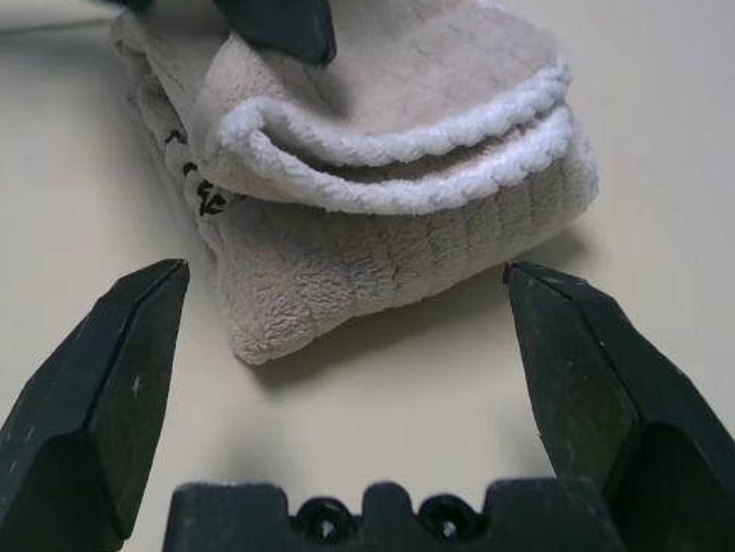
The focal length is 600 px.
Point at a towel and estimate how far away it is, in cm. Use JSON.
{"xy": [361, 184], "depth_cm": 14.7}
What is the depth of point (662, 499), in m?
0.074
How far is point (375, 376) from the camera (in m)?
0.172
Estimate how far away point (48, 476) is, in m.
0.072
